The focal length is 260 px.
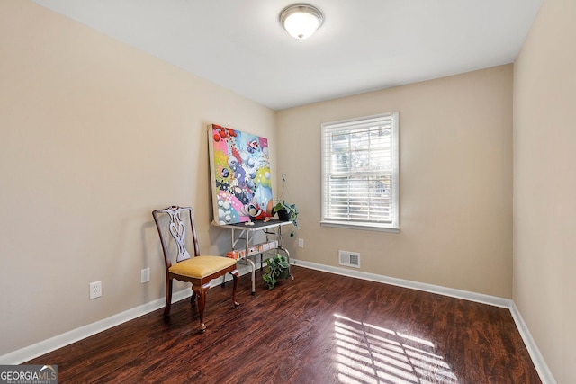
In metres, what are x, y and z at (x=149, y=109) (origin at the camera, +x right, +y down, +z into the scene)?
(-1.31, -0.78, 2.46)

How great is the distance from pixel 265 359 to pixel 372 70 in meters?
2.82

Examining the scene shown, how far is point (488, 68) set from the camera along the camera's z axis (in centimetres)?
263

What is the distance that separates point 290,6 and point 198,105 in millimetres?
1552

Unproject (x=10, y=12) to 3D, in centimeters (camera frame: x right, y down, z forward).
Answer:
(-179, -116, 168)

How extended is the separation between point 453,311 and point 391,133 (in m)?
1.99

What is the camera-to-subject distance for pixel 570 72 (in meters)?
1.33

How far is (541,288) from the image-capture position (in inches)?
68.4

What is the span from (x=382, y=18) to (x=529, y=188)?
172cm

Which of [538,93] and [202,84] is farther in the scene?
[202,84]

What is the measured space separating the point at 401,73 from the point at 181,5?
7.22 feet

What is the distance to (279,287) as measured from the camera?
10.2ft

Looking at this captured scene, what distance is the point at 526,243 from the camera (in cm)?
209

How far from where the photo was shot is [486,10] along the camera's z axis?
1.82 m

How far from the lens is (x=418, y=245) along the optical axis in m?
3.02

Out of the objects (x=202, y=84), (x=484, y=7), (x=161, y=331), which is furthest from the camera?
(x=202, y=84)

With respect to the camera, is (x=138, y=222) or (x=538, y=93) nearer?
(x=538, y=93)

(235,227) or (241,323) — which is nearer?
(241,323)

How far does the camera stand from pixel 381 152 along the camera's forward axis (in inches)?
128

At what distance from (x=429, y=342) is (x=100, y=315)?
8.61 ft

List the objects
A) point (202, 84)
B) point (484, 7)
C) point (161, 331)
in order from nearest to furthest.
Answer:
1. point (484, 7)
2. point (161, 331)
3. point (202, 84)

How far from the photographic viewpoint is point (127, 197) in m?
2.29

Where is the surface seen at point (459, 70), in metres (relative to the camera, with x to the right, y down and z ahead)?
(1.78, -1.26, 2.71)
